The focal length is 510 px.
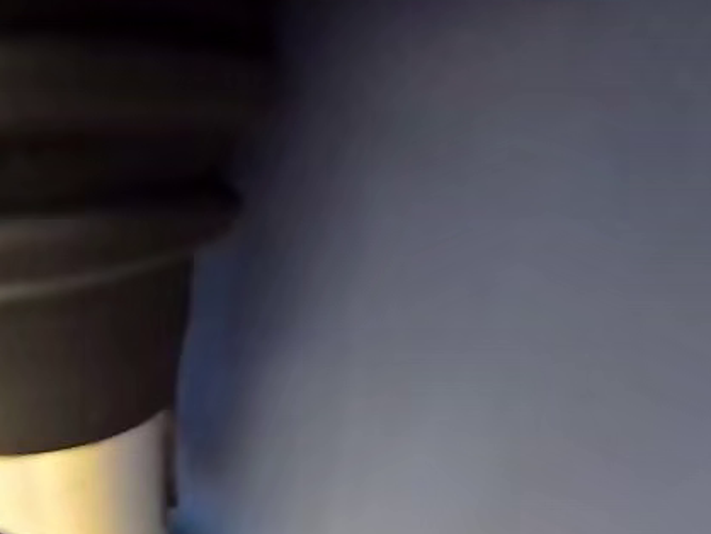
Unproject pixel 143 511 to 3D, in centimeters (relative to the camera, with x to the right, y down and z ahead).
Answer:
(-3.8, 4.4, 8.4)

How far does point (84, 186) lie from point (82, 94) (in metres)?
0.011

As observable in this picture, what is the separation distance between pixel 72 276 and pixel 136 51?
0.028 metres

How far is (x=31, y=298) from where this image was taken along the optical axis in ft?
0.205

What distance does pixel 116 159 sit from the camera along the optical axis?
0.063m

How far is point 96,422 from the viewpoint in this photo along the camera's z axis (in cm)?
7.4

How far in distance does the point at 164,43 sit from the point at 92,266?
2.9cm

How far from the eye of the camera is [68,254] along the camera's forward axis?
6.1 centimetres

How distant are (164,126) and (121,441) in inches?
1.96

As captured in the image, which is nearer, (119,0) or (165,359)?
(119,0)

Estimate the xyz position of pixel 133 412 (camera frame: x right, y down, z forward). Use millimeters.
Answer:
(-36, 24, 79)

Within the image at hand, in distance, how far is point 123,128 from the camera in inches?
2.43

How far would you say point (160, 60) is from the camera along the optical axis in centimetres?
6.2

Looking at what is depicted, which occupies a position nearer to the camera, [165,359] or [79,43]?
[79,43]

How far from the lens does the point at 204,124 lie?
7.0cm

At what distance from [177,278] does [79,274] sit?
1.8cm

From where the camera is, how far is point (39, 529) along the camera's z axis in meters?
0.075

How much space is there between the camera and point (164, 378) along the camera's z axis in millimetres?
84

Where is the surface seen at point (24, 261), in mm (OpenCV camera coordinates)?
(-40, -1, 59)

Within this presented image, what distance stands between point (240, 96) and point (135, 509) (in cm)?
7.0
